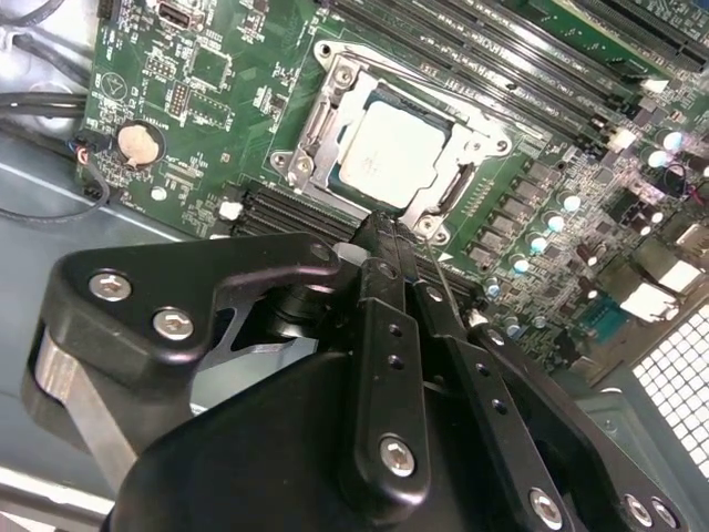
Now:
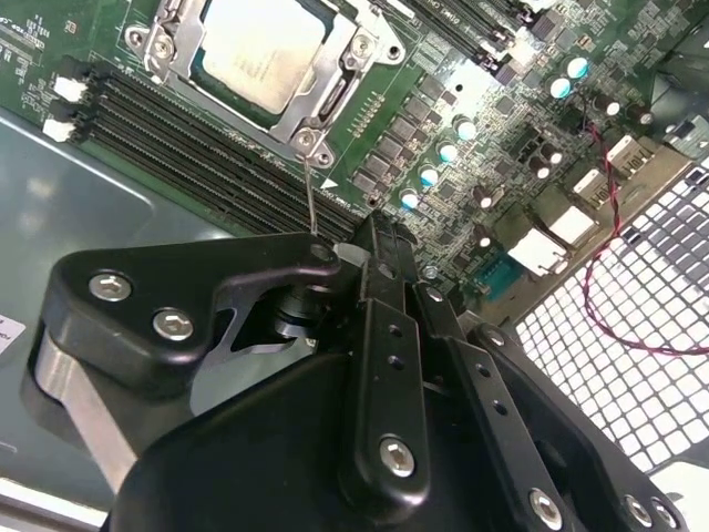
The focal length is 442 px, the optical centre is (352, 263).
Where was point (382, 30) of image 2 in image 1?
[492, 130]
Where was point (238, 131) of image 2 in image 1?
hidden
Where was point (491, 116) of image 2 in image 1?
[591, 186]
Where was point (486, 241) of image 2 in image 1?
[594, 293]
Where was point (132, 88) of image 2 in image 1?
[275, 199]
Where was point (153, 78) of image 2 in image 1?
[294, 189]
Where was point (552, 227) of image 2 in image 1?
[661, 280]
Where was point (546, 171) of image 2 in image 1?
[648, 229]
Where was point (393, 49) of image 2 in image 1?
[501, 142]
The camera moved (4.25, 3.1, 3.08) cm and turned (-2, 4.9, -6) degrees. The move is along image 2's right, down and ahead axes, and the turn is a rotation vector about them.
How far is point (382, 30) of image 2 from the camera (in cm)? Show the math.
Match in image 1: (492, 130)
Lens distortion: small
Without the rotation = (492, 130) rotated by (2, -4.9, 6) degrees = (466, 130)
Parallax in y = 130 − 30 = 100 px
Pixels from centre = 130 − 263 = -133 px
Depth = (focal length × move down − pixels from centre × move ahead) / parallax = (442 × 3.1 − (-133) × 3.08) / 100 = (1370.2 − (-409.64)) / 100 = 1779.84 / 100 = 17.8 cm
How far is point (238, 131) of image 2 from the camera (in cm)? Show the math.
Match in image 1: hidden, so can't triangulate
Depth ≈ 20.3 cm
